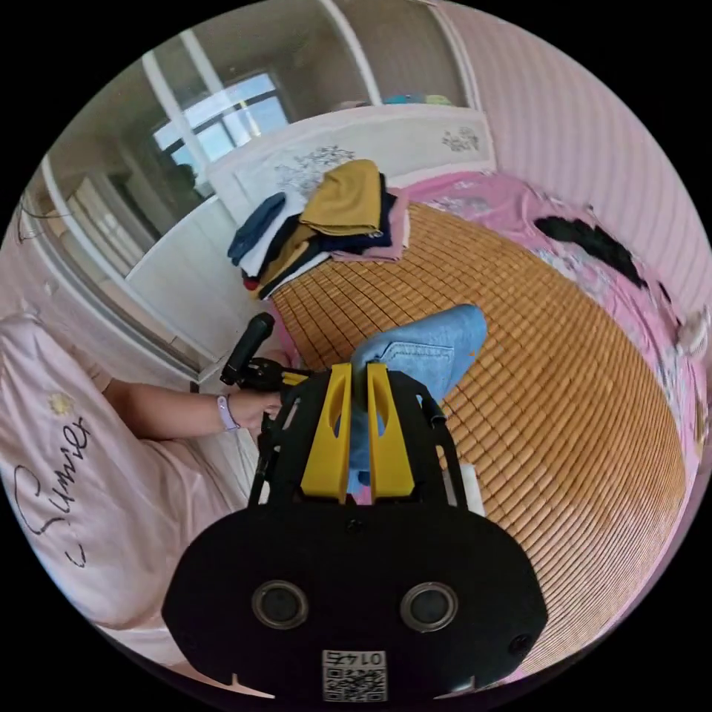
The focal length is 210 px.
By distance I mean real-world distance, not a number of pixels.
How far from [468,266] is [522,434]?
48.2 centimetres

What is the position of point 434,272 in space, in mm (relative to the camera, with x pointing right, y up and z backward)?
(221, 265, -552)

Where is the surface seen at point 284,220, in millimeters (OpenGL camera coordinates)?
(-219, 423, -512)

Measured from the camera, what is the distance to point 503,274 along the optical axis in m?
0.493

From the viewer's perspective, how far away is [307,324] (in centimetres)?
57.2

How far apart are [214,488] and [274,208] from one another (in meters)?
0.701

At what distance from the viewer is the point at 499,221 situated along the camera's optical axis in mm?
628

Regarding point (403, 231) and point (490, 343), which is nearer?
point (490, 343)

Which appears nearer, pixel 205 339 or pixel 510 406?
pixel 510 406

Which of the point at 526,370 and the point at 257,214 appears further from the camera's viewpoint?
the point at 257,214

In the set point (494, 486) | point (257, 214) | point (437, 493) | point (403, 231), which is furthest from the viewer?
point (403, 231)

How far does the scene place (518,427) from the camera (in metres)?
0.319

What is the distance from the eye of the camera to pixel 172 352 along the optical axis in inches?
43.99

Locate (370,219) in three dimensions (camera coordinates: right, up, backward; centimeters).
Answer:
(3.4, 40.4, -50.4)

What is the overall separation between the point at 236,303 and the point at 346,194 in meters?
1.008

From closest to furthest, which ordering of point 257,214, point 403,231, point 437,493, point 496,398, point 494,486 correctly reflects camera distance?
point 437,493 → point 494,486 → point 496,398 → point 257,214 → point 403,231

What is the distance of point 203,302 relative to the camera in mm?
1046

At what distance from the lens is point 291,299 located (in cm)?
65.0

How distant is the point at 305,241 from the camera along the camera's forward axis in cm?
59.9

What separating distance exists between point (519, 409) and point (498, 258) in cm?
48.3

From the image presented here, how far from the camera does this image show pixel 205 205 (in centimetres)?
65.4

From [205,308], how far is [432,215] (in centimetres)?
136.3

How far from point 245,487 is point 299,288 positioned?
0.603 metres
